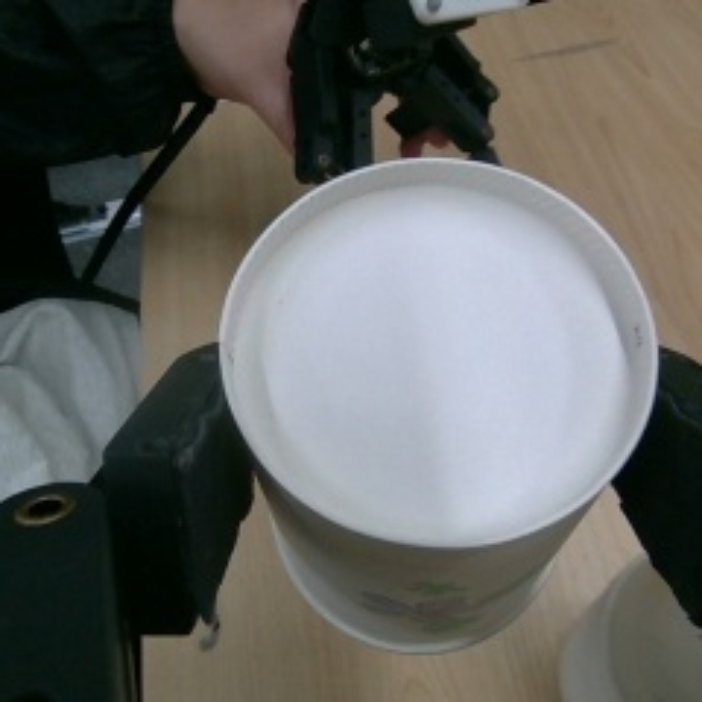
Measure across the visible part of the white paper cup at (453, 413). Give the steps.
Real size ~ 5.4 cm
Edges: (240, 271), (590, 505)
Size in pixels = sqrt((590 - 240)**2 + (505 - 271)**2) = 421 px
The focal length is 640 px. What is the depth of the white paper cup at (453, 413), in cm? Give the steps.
Distance from the camera = focal length * real size / size in pixels = 640 * 5.4 / 421 = 8.2 cm
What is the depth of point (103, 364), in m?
0.411
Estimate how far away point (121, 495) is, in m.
0.069
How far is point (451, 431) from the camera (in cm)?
8.1
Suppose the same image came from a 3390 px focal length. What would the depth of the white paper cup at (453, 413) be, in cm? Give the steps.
Distance from the camera = focal length * real size / size in pixels = 3390 * 5.4 / 421 = 43.5 cm
